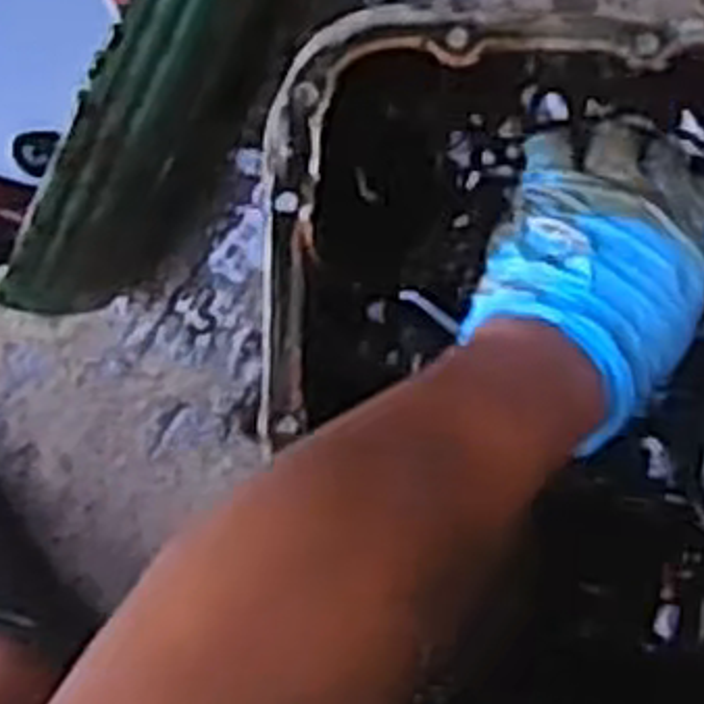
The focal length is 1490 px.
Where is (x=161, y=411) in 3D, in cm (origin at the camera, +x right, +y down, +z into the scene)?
(-9.1, 2.8, 70.8)

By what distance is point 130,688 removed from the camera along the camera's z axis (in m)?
0.332

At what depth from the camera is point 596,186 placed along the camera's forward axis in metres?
0.590

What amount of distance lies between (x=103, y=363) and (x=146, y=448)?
0.046 metres

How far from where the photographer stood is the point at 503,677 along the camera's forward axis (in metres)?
0.609

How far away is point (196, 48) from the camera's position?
0.593 meters

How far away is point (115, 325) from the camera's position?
2.312ft

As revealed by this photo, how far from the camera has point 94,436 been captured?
711 mm

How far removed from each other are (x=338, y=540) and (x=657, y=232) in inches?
10.23

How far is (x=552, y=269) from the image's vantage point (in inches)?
22.46

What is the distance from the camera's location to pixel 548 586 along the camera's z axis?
2.040 ft

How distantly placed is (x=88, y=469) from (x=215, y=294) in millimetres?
105

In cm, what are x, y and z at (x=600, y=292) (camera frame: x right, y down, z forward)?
(9.3, -2.3, 56.5)

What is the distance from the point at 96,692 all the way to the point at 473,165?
370mm

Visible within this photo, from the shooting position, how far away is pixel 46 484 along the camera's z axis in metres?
0.714

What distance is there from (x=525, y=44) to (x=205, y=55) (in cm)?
13.7

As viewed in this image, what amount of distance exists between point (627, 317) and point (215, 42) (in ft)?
0.666

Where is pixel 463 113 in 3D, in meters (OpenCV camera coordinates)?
(0.048, -0.104, 0.645)
